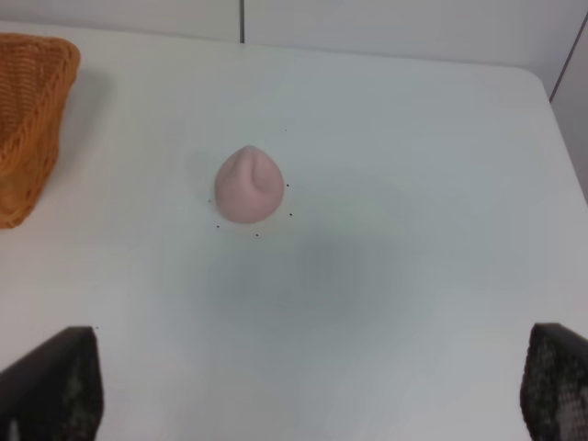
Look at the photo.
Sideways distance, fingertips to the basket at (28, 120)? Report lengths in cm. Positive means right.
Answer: -21.6
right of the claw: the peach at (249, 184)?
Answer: No.
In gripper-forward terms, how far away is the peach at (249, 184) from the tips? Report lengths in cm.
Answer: 35.3
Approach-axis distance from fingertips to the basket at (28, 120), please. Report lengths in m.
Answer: 0.349
